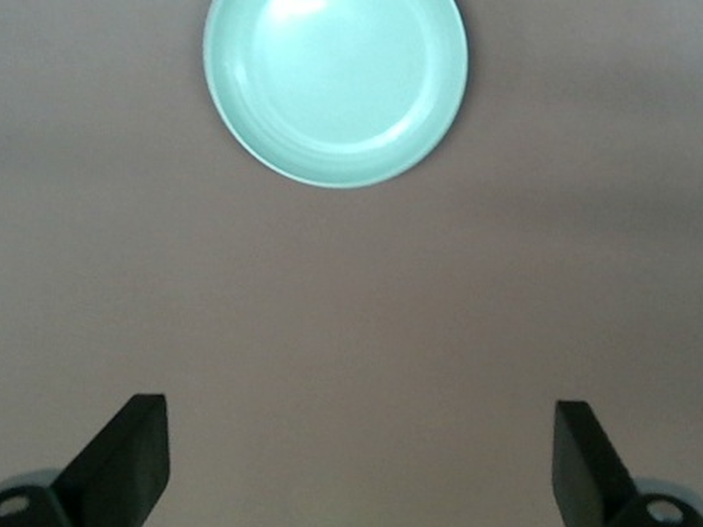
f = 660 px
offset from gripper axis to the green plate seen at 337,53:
42 mm left, then 133 mm up
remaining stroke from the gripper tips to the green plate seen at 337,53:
370 mm
